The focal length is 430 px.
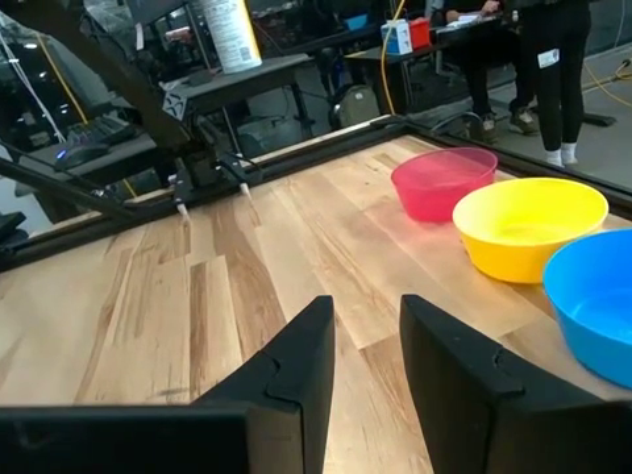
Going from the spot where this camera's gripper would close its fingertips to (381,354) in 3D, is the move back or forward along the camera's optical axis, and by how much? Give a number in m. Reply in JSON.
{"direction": "forward", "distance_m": 0.210}

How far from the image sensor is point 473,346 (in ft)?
0.245

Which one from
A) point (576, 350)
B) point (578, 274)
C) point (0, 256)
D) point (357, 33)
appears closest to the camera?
point (576, 350)

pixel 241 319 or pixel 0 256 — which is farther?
pixel 0 256

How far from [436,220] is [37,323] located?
0.473m

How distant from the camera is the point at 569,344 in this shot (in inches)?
10.50

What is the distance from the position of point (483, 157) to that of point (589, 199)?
0.170 metres

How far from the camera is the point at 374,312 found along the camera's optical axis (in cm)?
36.4

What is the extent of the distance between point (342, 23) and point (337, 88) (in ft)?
1.514

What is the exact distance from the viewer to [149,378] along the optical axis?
368 millimetres

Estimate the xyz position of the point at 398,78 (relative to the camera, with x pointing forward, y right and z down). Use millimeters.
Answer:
(2985, 576, -1103)

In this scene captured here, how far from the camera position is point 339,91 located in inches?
131.49

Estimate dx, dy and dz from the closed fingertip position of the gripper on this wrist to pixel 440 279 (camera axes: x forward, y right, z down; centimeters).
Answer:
(27.0, 9.6, 1.9)

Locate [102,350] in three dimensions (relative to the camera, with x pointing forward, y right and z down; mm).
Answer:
(422, -207, 110)

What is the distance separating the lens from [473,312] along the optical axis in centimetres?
33.1

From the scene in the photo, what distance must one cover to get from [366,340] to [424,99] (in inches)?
120.73

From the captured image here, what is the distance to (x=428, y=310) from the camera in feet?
0.314

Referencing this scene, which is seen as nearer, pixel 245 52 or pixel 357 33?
pixel 245 52

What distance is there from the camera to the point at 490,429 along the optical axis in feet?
0.195

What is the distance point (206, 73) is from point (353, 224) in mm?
1324

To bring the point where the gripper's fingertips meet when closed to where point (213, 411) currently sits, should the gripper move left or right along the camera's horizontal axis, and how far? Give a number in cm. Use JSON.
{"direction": "left", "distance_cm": 2.3}

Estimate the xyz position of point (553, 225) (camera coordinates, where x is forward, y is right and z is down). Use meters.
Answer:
(0.392, 0.221, -0.010)

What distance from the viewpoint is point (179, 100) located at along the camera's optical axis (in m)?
0.666

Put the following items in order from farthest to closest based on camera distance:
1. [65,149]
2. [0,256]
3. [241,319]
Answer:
[65,149], [0,256], [241,319]

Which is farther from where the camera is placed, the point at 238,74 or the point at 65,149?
the point at 238,74

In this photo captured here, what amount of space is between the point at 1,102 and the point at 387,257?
3.858 metres

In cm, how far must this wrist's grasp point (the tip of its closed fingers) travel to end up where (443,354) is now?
3.4
